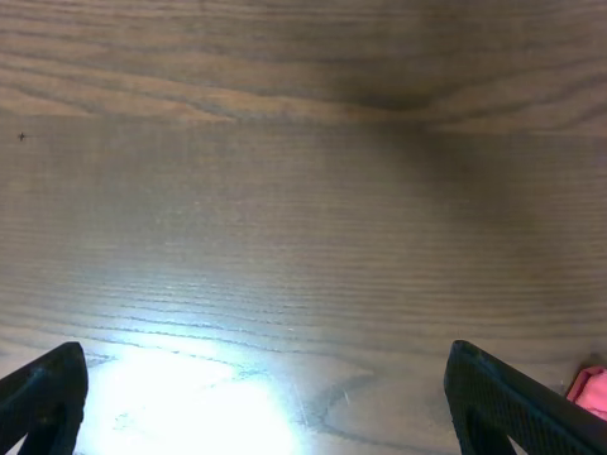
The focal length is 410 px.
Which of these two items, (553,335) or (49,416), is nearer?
(49,416)

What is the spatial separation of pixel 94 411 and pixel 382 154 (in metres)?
0.283

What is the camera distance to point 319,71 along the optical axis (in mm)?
304

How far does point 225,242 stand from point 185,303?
0.177 feet

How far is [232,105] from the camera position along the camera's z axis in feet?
0.980

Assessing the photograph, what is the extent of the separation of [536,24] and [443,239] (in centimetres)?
17.2

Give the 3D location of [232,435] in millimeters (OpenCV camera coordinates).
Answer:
(-52, 151, 293)

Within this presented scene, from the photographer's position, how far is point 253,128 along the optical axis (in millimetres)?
299

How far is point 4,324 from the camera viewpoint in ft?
0.929

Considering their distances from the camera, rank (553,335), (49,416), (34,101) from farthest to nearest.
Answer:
(553,335)
(34,101)
(49,416)

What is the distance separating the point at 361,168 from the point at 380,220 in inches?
1.58

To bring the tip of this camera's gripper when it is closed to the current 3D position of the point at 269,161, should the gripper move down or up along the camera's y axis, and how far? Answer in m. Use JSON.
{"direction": "up", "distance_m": 0.083}

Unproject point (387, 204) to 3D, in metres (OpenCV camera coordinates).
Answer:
(0.060, -0.017, 0.305)

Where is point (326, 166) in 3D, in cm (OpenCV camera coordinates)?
(1.6, -4.5, 30.3)

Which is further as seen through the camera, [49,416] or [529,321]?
[529,321]

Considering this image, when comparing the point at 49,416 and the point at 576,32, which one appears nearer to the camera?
the point at 49,416

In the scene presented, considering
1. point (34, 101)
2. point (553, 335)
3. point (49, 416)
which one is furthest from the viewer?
point (553, 335)

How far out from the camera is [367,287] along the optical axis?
303 mm

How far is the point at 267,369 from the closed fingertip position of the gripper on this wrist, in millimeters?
214

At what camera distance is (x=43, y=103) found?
0.289 metres

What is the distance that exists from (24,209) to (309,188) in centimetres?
21.3

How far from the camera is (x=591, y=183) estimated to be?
1.035 feet

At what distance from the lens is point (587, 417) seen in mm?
66

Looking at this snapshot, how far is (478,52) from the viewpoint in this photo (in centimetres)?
31.2

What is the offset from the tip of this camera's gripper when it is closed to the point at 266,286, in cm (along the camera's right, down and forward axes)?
(-1.8, 0.8, 20.3)

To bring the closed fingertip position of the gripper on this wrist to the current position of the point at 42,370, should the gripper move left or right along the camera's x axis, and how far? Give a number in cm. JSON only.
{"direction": "left", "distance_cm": 4.0}

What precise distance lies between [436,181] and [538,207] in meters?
0.075
